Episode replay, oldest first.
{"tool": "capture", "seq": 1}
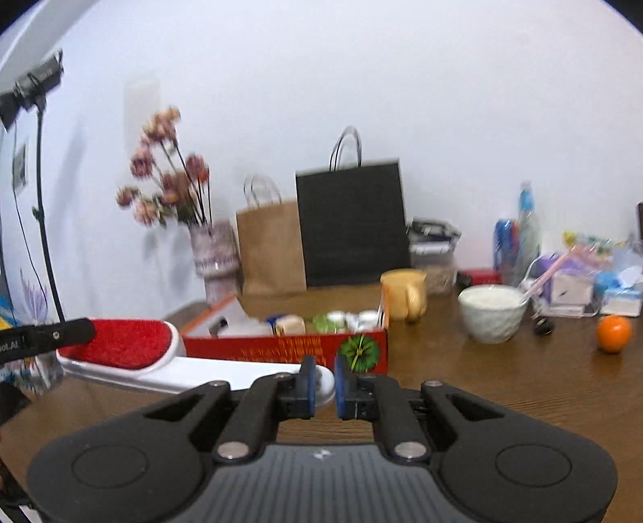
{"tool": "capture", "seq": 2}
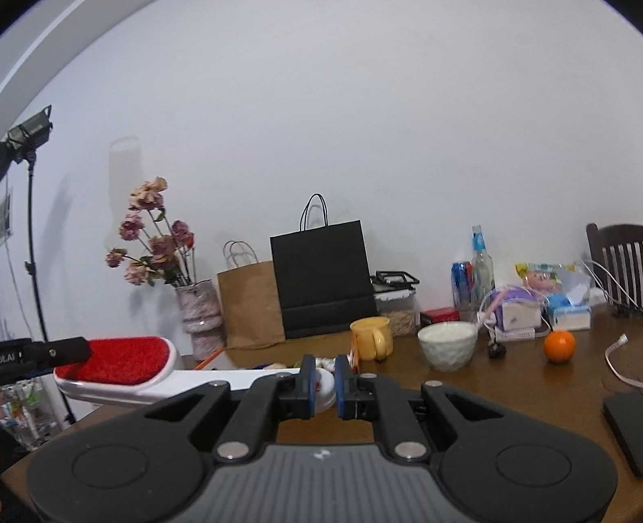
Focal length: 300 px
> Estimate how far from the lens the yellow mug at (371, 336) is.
approximately 645 millimetres
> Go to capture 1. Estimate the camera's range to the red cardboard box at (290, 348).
approximately 398 millimetres
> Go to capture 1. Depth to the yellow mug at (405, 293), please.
approximately 560 millimetres
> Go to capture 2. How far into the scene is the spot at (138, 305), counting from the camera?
approximately 1019 millimetres
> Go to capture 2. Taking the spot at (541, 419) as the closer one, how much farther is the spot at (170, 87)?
approximately 689 millimetres
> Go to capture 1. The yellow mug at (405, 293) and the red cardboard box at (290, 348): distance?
approximately 266 millimetres
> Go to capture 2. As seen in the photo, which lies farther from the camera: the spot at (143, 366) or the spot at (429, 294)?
the spot at (429, 294)
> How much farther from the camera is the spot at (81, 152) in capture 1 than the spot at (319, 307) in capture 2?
218 millimetres
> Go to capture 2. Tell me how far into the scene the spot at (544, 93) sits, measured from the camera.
approximately 755 millimetres
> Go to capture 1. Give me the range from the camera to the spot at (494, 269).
approximately 720 millimetres
